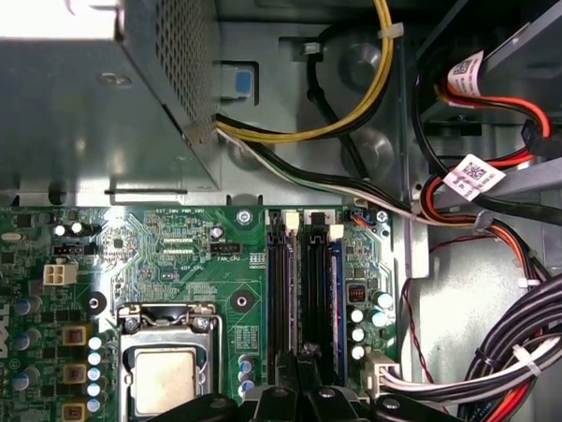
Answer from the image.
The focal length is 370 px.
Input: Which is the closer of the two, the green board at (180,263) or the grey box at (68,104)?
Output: The grey box
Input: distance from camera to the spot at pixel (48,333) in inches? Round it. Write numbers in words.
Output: Seven inches
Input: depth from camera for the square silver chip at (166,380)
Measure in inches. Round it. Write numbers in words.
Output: Seven inches
